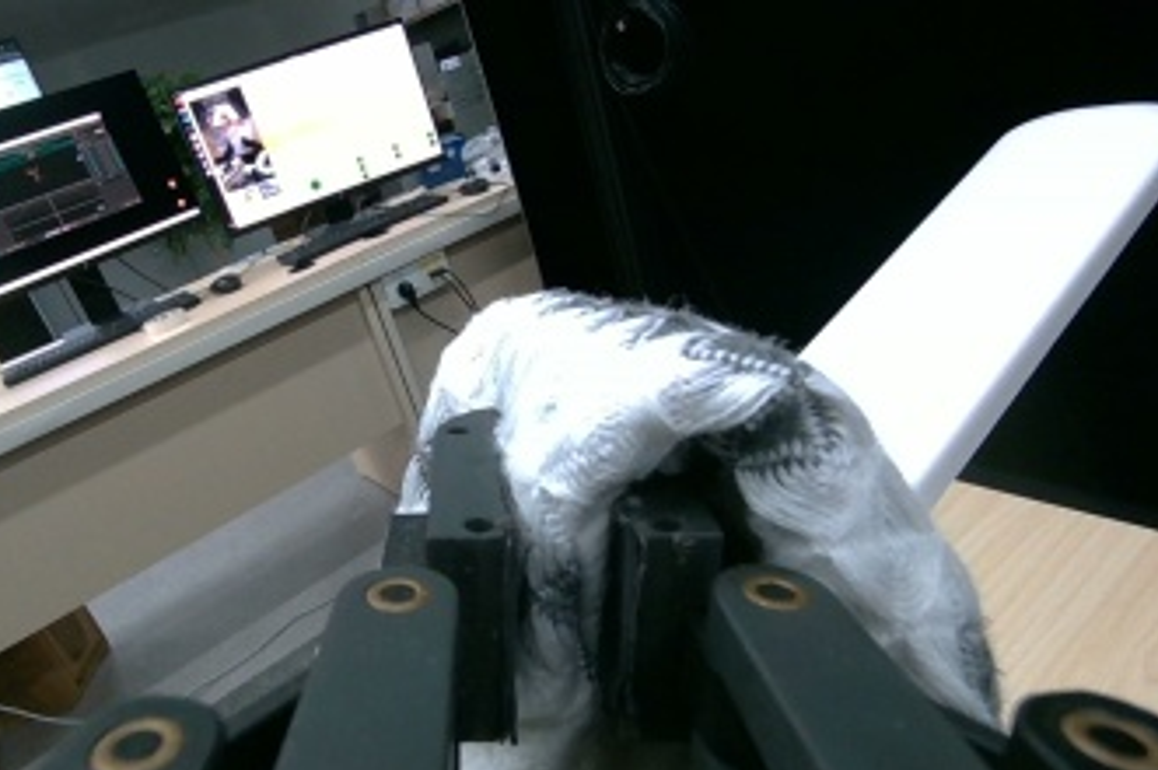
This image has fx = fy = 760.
<question>If you ran np.fliplr on the photo, which side would the monitor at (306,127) appear on, left or right?</question>
<answer>Right</answer>
<question>If the monitor were shoved to the left across the picture, would it head toward the middle or the edge?</question>
<answer>The edge</answer>
